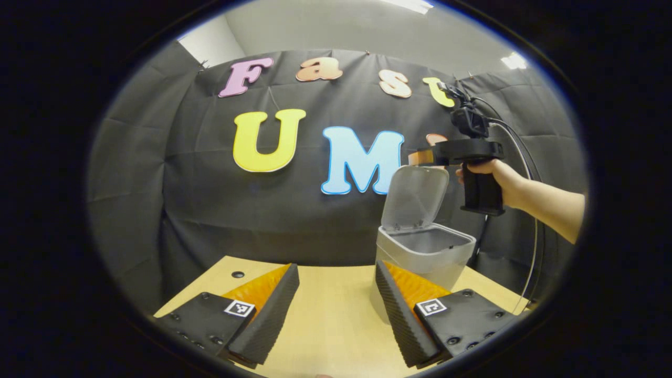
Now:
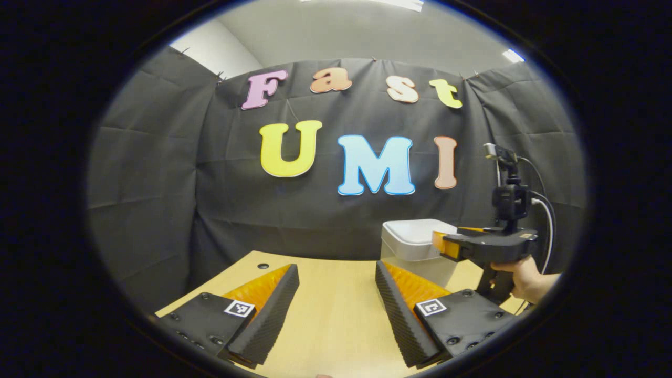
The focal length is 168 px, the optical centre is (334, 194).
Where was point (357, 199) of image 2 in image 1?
[342, 199]
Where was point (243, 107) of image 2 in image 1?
[221, 94]
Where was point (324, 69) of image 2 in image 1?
[313, 58]
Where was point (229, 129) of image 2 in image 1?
[203, 118]
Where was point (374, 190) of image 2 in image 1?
[361, 189]
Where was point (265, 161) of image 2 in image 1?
[238, 154]
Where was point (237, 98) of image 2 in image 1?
[216, 86]
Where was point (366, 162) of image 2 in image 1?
[353, 157]
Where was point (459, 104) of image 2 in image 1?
[451, 103]
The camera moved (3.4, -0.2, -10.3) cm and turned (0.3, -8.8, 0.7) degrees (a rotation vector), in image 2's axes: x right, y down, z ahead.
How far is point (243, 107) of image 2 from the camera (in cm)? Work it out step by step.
Match in image 1: (221, 94)
Lens distortion: too large to triangulate
Depth ~ 79.3 cm
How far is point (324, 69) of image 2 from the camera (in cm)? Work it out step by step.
Match in image 1: (313, 58)
Lens distortion: too large to triangulate
Depth ~ 76.9 cm
